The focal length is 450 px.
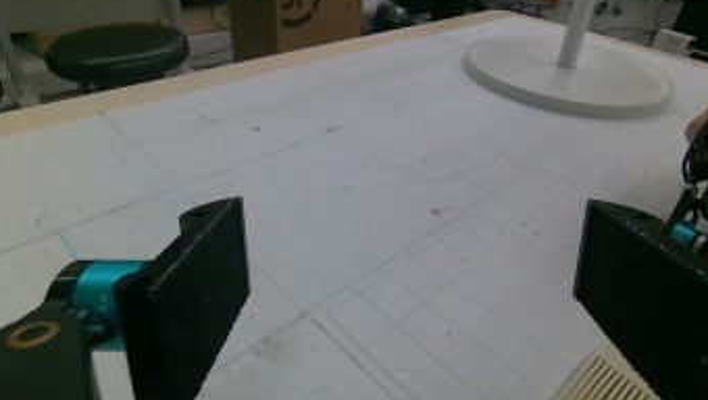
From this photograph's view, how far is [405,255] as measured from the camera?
0.776ft

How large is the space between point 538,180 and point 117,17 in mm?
1926

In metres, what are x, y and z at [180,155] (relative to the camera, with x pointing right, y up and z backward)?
(-0.116, 0.030, -0.306)

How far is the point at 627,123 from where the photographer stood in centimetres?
38.3

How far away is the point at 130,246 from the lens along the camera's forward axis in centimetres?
23.2

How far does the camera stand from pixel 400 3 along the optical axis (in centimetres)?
314.7

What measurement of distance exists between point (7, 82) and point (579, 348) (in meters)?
2.163

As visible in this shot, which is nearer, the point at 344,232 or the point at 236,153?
the point at 344,232

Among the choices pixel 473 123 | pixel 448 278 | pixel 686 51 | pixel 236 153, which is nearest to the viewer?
pixel 448 278

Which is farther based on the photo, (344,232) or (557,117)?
(557,117)

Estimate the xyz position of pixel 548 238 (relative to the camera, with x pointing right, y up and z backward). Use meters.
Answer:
(0.111, -0.022, -0.253)

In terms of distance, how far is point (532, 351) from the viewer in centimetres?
19.1

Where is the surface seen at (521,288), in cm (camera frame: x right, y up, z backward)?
(8.3, -4.4, -22.1)

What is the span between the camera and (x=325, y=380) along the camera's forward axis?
0.177 metres

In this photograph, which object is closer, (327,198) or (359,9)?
(327,198)

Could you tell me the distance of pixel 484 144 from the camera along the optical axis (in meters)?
0.340

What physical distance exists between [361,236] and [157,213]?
0.375ft

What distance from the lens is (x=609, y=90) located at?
41.4 cm

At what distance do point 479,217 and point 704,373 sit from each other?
0.202 metres

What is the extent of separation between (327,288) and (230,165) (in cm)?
12.6

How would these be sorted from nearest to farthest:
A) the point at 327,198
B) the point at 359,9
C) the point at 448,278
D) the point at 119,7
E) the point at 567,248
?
the point at 448,278
the point at 567,248
the point at 327,198
the point at 119,7
the point at 359,9

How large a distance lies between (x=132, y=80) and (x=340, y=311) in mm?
1017

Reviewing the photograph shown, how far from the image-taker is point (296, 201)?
0.270 metres
